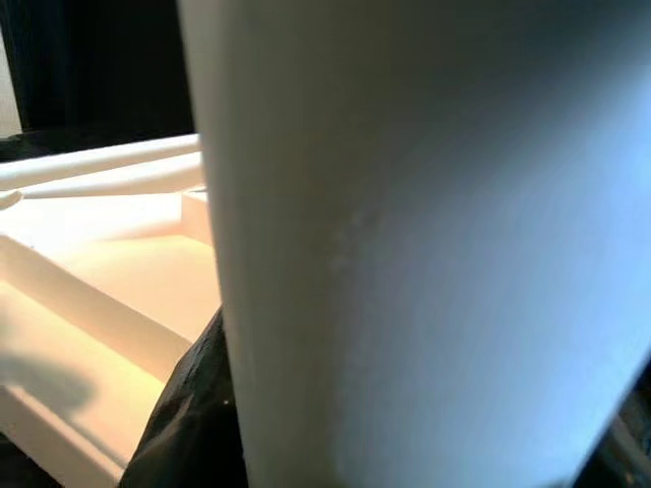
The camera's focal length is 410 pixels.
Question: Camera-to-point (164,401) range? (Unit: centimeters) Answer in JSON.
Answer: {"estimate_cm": 6}

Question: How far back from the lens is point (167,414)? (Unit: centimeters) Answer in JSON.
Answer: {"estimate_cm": 6}

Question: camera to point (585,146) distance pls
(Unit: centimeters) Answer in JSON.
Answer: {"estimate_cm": 5}

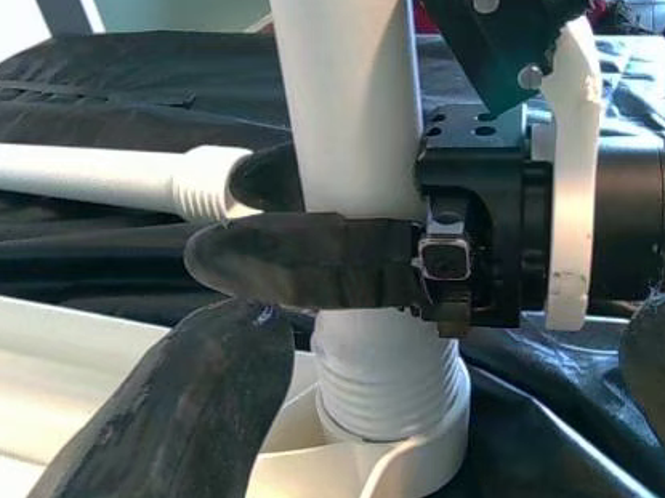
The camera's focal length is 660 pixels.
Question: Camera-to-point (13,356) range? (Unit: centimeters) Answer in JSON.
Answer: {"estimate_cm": 34}

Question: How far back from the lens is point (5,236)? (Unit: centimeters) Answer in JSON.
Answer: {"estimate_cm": 47}

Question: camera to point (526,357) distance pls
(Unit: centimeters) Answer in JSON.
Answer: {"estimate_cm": 28}

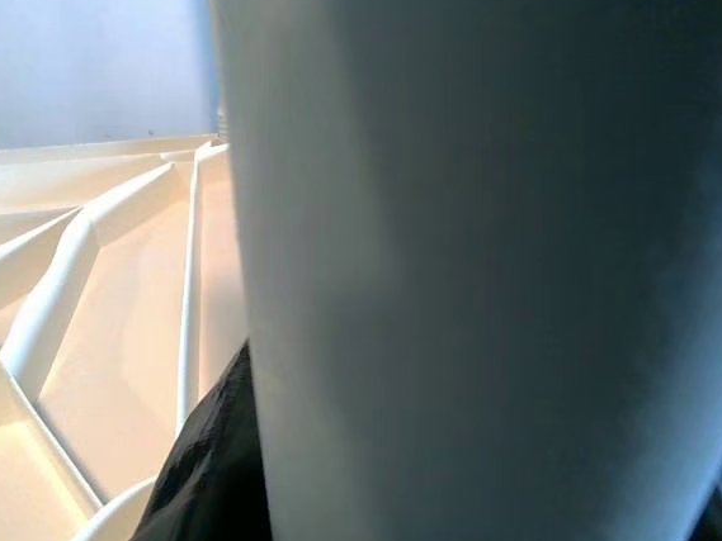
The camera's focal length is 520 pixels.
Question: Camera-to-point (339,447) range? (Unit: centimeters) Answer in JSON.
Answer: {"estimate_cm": 6}

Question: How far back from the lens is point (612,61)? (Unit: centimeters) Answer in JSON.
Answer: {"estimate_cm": 4}

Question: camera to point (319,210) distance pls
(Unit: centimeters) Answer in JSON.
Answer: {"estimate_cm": 5}

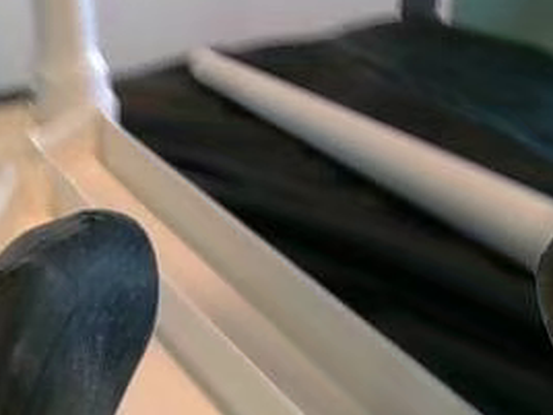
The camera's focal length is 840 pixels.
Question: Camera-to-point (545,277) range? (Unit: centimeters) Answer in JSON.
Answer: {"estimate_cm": 10}

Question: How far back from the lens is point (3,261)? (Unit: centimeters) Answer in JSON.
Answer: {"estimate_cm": 8}

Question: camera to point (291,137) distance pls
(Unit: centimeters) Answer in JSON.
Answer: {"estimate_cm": 65}

